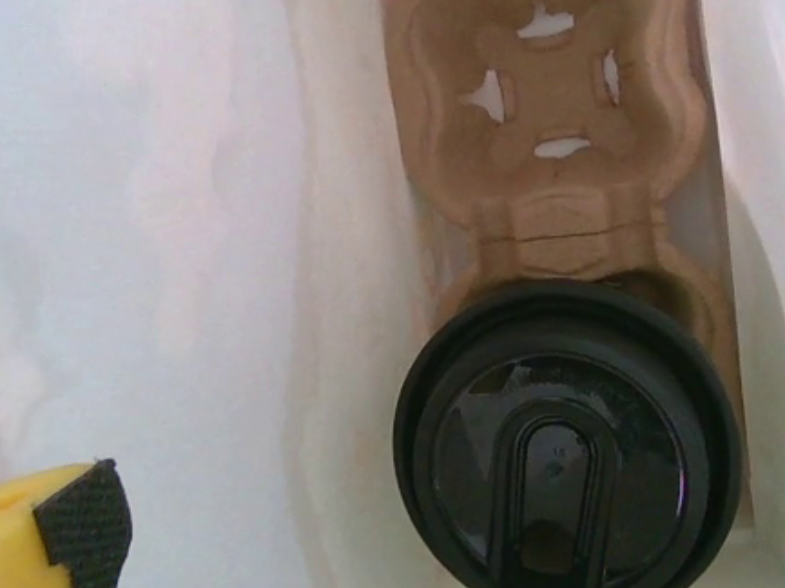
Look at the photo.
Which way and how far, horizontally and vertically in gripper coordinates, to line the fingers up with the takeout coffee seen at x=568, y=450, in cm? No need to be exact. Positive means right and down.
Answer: 2, 5
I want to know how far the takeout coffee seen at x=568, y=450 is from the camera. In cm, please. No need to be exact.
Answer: 17
